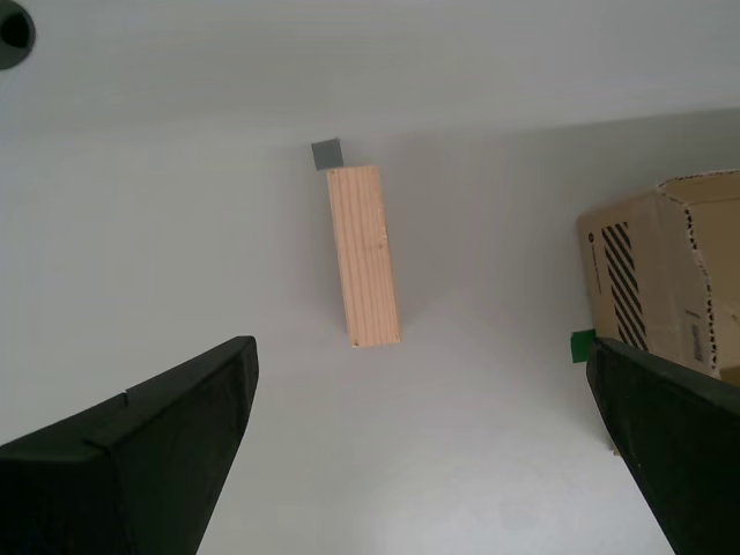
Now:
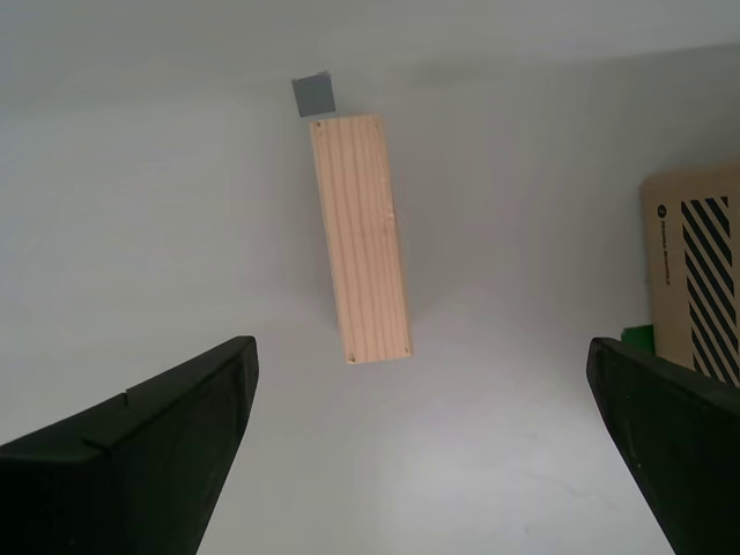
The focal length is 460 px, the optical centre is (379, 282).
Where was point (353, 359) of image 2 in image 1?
[356, 343]
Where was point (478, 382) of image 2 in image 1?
[456, 375]
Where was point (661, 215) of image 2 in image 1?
[591, 240]
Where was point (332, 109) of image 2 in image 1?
[340, 164]
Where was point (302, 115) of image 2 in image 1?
[318, 168]
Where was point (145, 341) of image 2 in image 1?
[188, 342]
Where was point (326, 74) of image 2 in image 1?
[337, 140]
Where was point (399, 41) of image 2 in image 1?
[390, 116]
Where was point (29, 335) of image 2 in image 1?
[96, 337]
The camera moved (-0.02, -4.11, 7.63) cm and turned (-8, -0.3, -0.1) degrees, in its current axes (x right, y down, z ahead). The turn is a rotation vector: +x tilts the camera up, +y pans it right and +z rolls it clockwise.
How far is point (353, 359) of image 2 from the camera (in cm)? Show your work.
In image 1: (356, 343)
Lens distortion: small
Corrected for the turn = (356, 343) rotated by (8, 0.3, 0.1) degrees = (359, 278)
Parallax in y = 278 - 359 = -81 px
Pixels from centre = 278 - 282 = -4 px
Depth = (focal length × move down - pixels from centre × move ahead) / parallax = (460 × (-4.11) - (-4) × 7.63) / (-81) = (-1890.6 - (-30.52)) / (-81) = -1860.08 / (-81) = 23.0 cm
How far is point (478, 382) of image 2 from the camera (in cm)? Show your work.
In image 1: (456, 375)
Lens distortion: small
Corrected for the turn = (456, 375) rotated by (8, 0.3, 0.1) degrees = (457, 310)
Parallax in y = 310 - 382 = -72 px
Pixels from centre = 310 - 282 = 28 px
Depth = (focal length × move down - pixels from centre × move ahead) / parallax = (460 × (-4.11) - 28 × 7.63) / (-72) = (-1890.6 - 213.64) / (-72) = -2104.24 / (-72) = 29.2 cm
